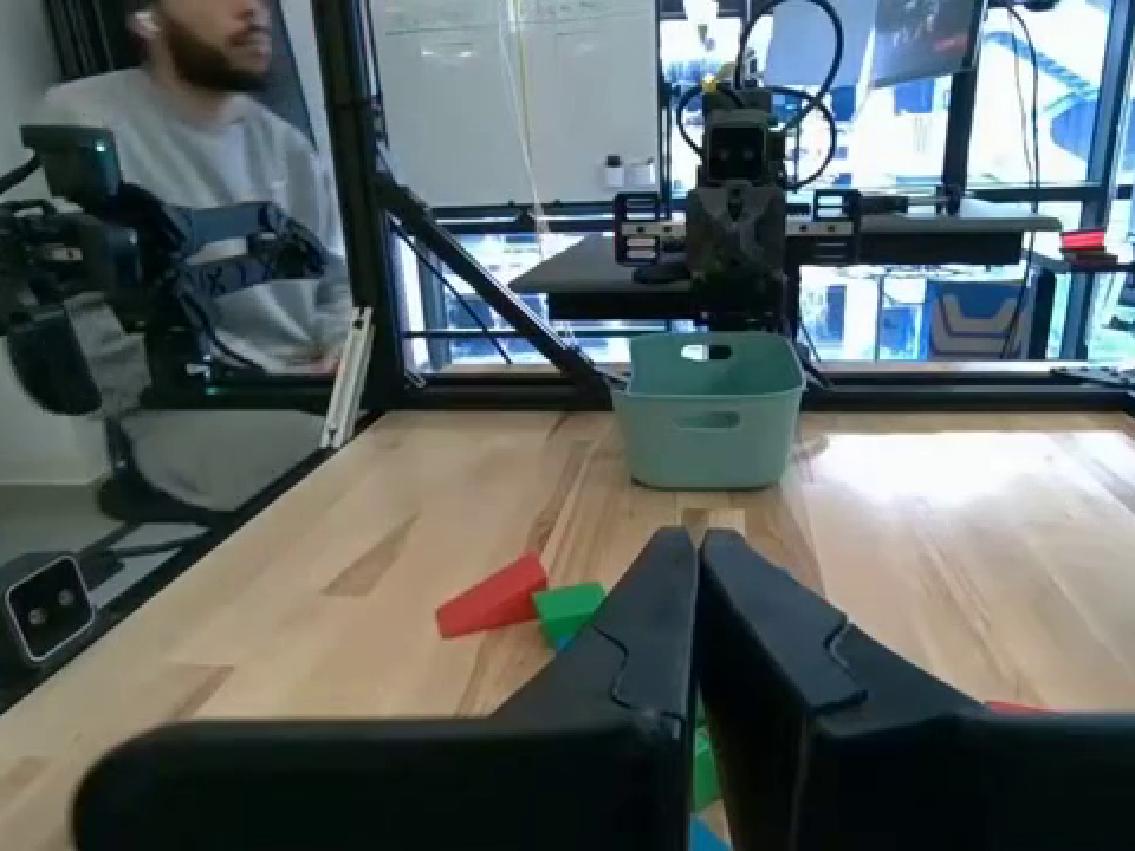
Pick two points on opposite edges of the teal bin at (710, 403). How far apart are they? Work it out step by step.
Real size ≈ 13.4 cm
Edges: (615, 410), (798, 410)
Size in the image = 798 - 615 = 183 px
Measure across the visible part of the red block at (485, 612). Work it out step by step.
Real size ≈ 6.2 cm
Edges: (446, 637), (545, 576)
Size in the image = √((545 - 446)² + (637 - 576)²) = 116 px
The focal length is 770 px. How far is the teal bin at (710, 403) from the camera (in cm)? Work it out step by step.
Depth = focal length × real size / size in the image = 770 × 13.4 / 183 = 56.4 cm
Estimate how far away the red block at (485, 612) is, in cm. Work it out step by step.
Depth = focal length × real size / size in the image = 770 × 6.2 / 116 = 41.2 cm
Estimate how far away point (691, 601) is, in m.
0.081
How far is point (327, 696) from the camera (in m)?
0.375
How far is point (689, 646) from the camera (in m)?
0.071
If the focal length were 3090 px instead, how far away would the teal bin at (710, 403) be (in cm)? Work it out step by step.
Depth = focal length × real size / size in the image = 3090 × 13.4 / 183 = 226.3 cm
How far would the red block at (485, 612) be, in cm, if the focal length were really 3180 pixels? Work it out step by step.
Depth = focal length × real size / size in the image = 3180 × 6.2 / 116 = 170.0 cm
